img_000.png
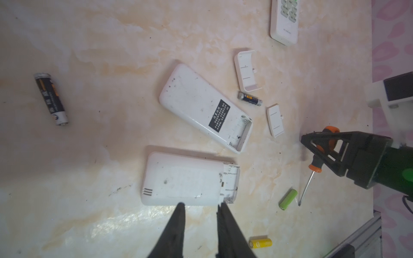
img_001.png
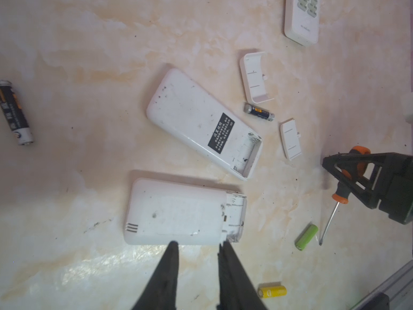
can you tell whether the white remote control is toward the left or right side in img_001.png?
right
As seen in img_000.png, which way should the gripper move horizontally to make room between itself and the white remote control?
left
